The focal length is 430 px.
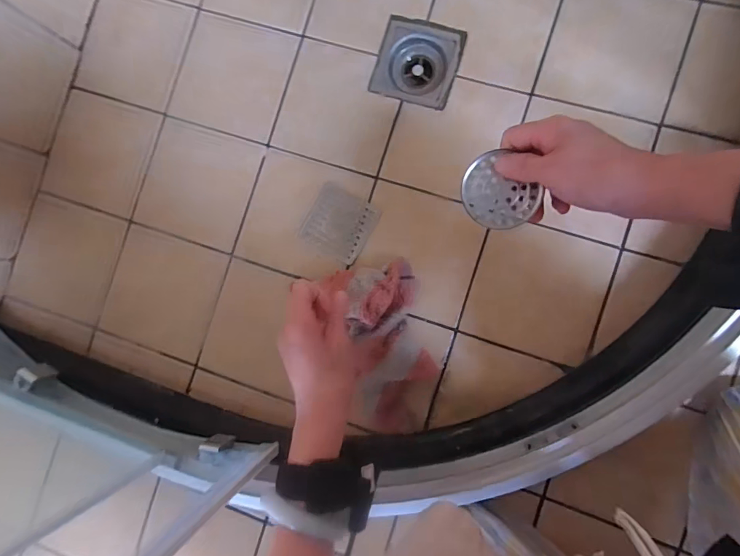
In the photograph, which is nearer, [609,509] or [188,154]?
[609,509]

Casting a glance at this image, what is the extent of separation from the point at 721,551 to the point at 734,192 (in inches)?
12.06

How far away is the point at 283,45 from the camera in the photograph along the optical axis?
547 millimetres

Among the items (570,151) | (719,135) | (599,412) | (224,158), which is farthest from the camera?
(224,158)

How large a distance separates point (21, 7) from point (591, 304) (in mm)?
745

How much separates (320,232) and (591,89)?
36.8 centimetres

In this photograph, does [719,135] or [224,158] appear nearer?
[719,135]

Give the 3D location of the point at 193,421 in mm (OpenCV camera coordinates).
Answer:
(-243, 198, 608)

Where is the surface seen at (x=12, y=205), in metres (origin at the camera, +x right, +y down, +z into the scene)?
(-0.461, -0.094, 0.576)

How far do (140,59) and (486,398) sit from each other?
24.41 inches

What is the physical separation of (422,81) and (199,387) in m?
0.485

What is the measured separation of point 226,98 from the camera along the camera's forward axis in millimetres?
560

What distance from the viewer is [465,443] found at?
453 millimetres

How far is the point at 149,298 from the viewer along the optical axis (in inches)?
22.72

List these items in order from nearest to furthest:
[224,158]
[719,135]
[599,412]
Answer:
[599,412]
[719,135]
[224,158]

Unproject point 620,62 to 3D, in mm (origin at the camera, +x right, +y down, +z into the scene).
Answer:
(295, -253, 480)

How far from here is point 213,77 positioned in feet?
1.845

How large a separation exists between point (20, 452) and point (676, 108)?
35.20 inches

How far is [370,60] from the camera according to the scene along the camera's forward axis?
1.744 feet

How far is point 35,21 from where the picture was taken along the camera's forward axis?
530 mm

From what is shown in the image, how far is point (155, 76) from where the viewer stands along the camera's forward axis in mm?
571

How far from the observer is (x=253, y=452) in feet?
1.477
